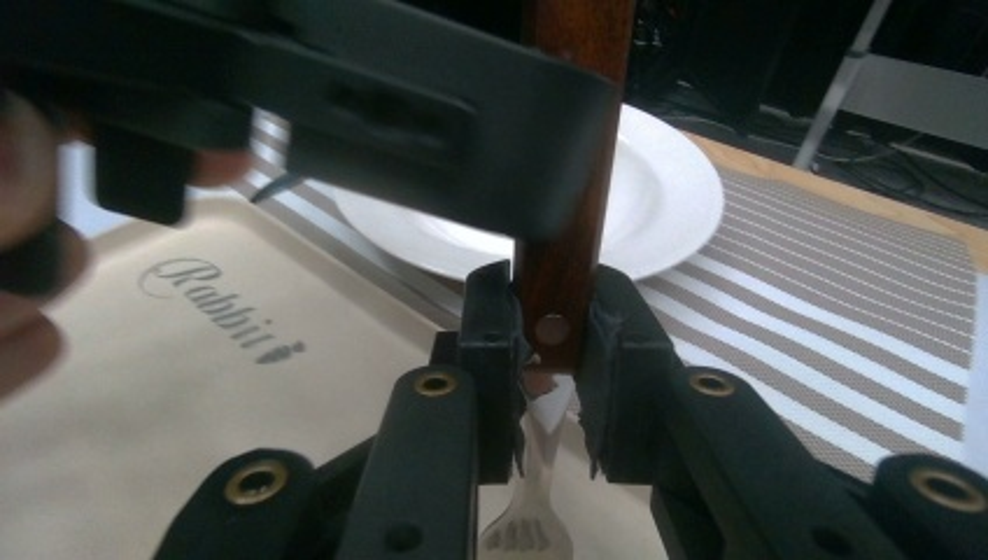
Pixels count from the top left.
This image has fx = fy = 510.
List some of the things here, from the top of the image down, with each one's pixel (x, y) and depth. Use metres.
1. black cable: [669, 110], 1.874 m
2. black cable: [861, 176], 1.568 m
3. white plate: [667, 199], 0.277 m
4. striped placemat: [856, 327], 0.245 m
5. beige tray: [208, 341], 0.221 m

